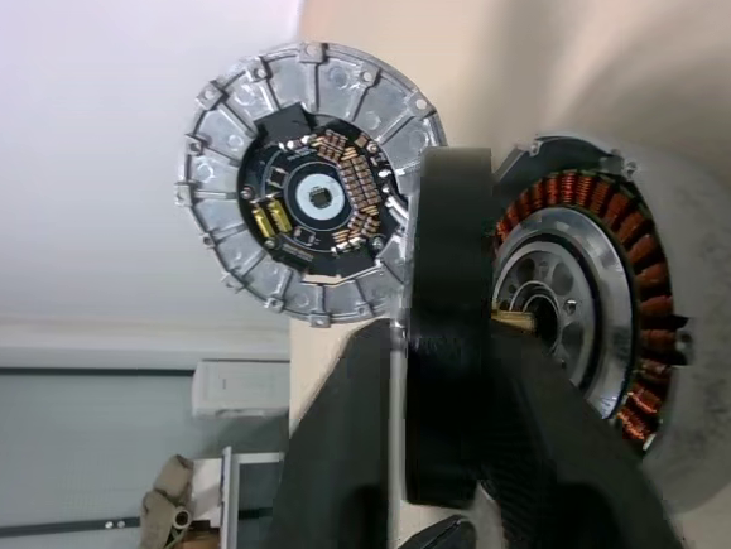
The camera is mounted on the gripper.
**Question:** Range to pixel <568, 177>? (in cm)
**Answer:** 11.8 cm

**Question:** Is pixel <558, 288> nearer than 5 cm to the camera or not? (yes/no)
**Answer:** no

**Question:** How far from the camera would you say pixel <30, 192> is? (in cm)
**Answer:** 96.9 cm

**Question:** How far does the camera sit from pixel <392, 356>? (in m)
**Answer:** 0.076 m

